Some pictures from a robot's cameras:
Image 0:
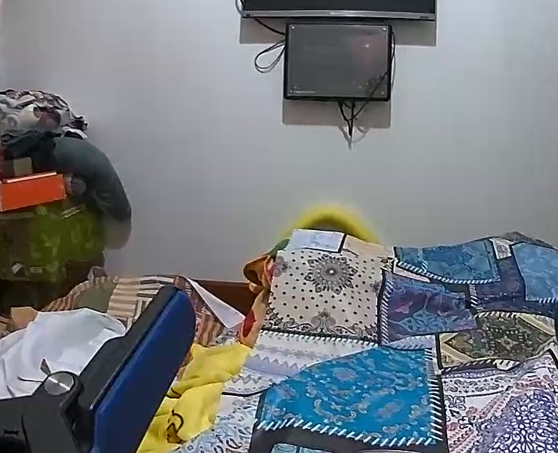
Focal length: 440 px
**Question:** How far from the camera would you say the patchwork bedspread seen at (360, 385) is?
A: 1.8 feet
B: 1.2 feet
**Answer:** A: 1.8 feet

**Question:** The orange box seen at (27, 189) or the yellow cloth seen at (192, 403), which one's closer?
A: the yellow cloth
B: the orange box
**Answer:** A: the yellow cloth

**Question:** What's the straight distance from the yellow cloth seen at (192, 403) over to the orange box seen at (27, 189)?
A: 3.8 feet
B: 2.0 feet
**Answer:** A: 3.8 feet

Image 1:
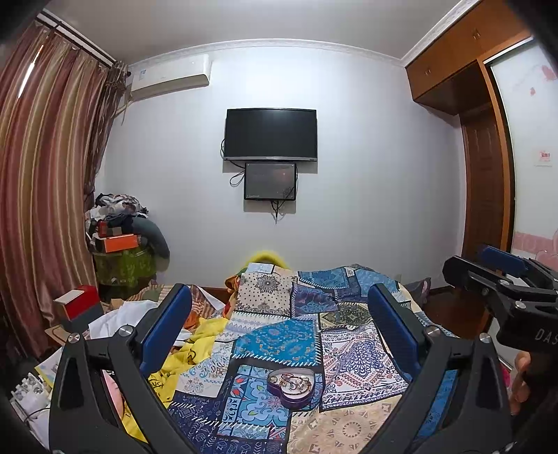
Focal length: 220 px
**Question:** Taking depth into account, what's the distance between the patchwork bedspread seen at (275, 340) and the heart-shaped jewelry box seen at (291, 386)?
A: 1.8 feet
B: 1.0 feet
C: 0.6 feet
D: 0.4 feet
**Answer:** C: 0.6 feet

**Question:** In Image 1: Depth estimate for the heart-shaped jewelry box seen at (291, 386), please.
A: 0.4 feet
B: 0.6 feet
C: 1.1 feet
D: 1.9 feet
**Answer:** C: 1.1 feet

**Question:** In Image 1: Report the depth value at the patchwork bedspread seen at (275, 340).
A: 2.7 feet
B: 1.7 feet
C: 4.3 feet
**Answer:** B: 1.7 feet

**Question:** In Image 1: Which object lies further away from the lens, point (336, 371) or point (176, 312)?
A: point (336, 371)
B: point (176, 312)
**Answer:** A: point (336, 371)

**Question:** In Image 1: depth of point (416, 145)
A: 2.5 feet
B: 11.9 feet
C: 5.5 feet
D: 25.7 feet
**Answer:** C: 5.5 feet

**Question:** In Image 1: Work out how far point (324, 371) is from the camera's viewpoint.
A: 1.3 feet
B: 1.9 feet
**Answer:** A: 1.3 feet

